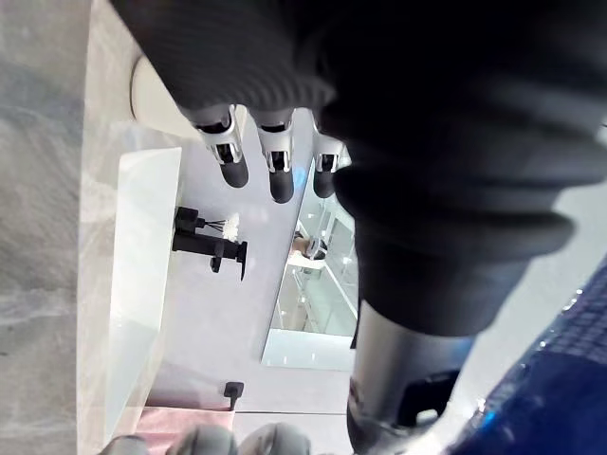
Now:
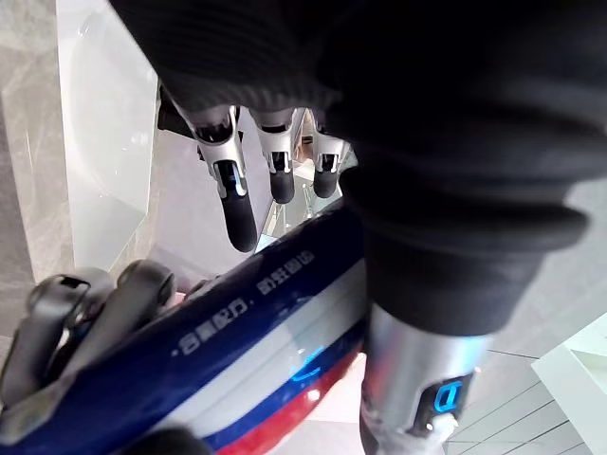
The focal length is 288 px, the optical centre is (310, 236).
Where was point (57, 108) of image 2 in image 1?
[110, 257]
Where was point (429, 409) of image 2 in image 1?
moved
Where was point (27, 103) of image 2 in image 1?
[93, 260]
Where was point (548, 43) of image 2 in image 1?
on the gripper
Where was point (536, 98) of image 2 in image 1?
on the gripper
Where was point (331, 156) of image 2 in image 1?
on the gripper
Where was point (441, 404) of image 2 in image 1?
moved
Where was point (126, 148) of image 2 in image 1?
[144, 271]
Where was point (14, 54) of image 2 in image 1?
[90, 226]
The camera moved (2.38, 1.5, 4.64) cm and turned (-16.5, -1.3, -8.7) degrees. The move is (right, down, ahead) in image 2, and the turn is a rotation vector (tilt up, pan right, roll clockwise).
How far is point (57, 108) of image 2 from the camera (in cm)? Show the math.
Same point in image 1: (110, 257)
Lens distortion: small
With the camera's turn undone = (110, 257) rotated by (16.5, 1.3, 8.7) degrees = (118, 143)
Parallax in x = 118 − 57 = 61 px
Pixels from centre = 118 − 310 = -192 px
Depth = (focal length × move right − pixels from centre × move ahead) ÷ parallax = (288 × 2.38 − (-192) × 4.64) ÷ 61 = (685.44 − (-890.88)) ÷ 61 = 1576.32 ÷ 61 = 25.8 cm
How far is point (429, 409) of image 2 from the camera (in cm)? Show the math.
Same point in image 1: it moved, so can't triangulate
Estimated depth ≈ 7.0 cm
